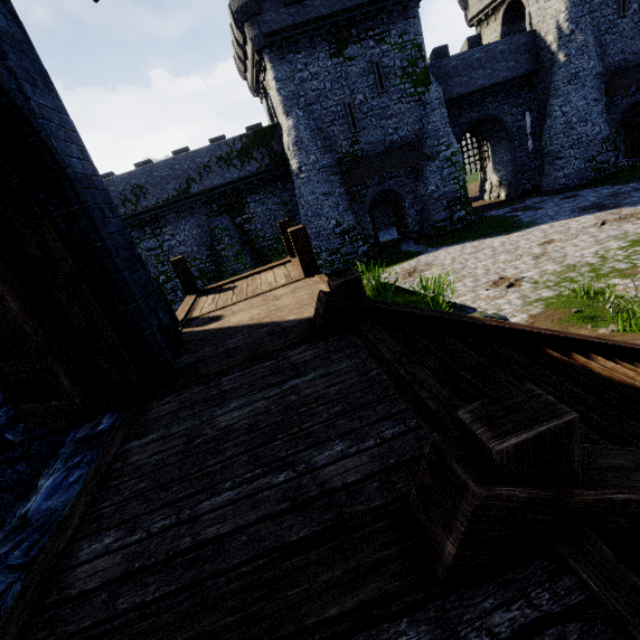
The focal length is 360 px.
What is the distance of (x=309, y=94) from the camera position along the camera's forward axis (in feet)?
73.3

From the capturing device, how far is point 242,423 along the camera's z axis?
3117 mm

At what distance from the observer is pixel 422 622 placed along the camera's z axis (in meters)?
1.40

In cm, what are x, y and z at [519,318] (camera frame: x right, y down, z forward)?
(621, -5, 1111)

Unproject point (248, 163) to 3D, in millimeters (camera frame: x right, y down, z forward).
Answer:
(-4985, -10929, 25283)

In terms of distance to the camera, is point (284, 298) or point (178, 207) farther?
point (178, 207)

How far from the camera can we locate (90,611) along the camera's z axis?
1.91 m

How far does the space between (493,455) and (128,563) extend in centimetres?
218

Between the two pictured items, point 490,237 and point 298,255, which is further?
point 490,237

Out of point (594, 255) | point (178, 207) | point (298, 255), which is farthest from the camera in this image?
point (178, 207)

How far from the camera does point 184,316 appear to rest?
7.77m

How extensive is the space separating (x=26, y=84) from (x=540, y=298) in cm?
1327

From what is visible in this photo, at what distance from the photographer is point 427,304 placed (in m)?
7.00

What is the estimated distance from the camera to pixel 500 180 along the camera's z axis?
31572 millimetres

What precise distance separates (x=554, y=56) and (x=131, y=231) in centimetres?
3239

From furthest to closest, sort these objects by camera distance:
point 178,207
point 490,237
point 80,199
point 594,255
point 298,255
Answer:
point 178,207, point 490,237, point 594,255, point 298,255, point 80,199

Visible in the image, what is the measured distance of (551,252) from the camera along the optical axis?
15185 mm

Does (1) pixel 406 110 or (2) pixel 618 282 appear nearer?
(2) pixel 618 282

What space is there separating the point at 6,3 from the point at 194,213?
22.8 metres

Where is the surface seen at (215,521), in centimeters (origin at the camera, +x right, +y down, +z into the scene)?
(-65, 125, 220)

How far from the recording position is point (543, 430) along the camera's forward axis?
139cm

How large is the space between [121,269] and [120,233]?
1.24 m

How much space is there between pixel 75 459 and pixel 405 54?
27395 mm
